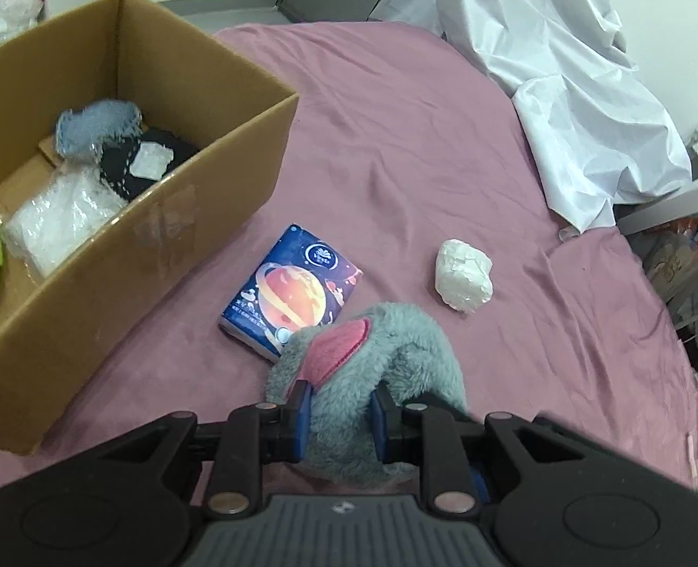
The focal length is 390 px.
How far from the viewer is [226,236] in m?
0.19

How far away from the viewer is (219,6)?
1.09 m

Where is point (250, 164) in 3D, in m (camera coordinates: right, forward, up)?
(-0.043, 0.162, 0.053)

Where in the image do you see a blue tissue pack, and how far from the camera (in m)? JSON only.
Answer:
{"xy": [292, 288], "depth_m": 0.198}

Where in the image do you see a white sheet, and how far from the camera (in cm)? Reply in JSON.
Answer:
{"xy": [570, 81], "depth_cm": 50.7}

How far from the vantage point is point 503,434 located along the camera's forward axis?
8.3 centimetres

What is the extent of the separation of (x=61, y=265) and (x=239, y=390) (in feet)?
0.37

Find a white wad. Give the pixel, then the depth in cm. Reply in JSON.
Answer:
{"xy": [463, 275], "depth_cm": 24.0}

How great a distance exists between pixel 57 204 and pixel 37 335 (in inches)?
3.51

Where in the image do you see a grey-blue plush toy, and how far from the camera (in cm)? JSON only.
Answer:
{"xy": [388, 351], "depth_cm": 14.2}

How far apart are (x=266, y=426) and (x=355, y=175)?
0.21 m

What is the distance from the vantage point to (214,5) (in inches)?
42.04

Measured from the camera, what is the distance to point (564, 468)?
0.06 meters

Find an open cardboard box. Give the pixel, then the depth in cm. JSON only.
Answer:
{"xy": [222, 158], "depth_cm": 13.7}

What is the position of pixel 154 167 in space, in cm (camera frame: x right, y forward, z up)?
(-10.7, 18.7, 6.5)

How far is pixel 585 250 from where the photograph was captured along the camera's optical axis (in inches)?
14.73

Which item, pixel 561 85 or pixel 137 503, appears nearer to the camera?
pixel 137 503

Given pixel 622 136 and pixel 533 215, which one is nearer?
pixel 533 215

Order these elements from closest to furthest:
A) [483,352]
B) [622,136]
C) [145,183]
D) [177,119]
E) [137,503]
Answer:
[137,503] → [145,183] → [177,119] → [483,352] → [622,136]

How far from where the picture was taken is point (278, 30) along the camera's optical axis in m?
0.34

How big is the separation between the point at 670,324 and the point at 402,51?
55.2 cm

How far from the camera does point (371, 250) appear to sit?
24.8 centimetres
